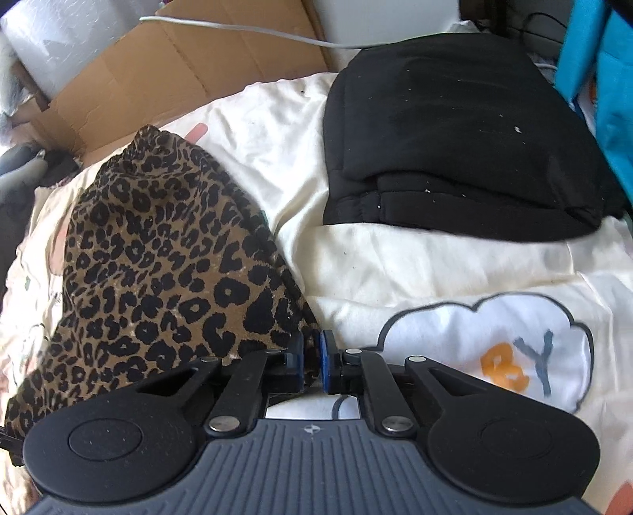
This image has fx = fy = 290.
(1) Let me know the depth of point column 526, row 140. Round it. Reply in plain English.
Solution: I'd estimate 17 centimetres.
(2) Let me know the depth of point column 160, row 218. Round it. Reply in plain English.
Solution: I'd estimate 27 centimetres.
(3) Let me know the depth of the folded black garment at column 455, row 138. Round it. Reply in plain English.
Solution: I'd estimate 18 centimetres.
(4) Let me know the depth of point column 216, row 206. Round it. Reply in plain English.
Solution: I'd estimate 23 centimetres.
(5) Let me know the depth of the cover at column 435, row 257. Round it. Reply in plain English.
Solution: I'd estimate 18 centimetres.
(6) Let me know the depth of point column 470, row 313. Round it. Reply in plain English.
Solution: I'd estimate 15 centimetres.
